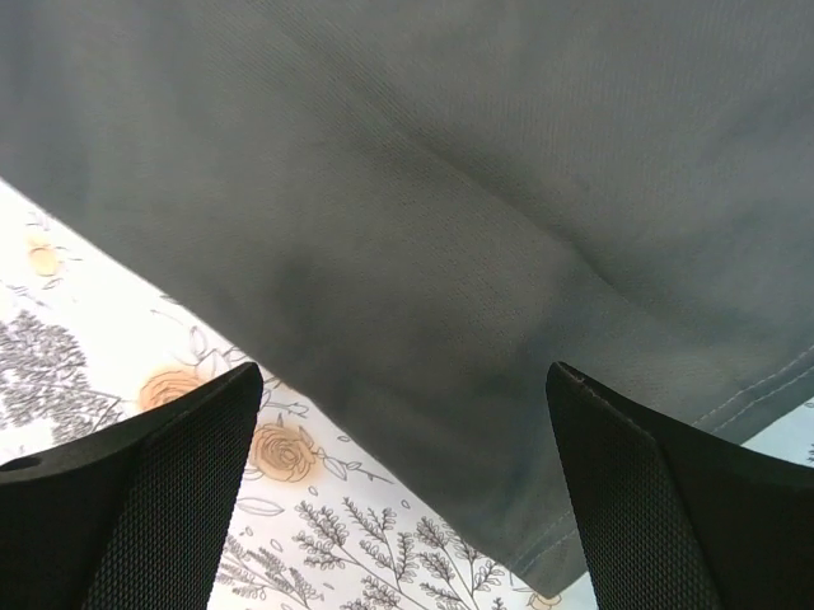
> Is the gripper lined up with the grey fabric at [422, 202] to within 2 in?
Yes.
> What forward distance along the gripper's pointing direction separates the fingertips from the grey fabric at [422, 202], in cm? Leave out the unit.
4
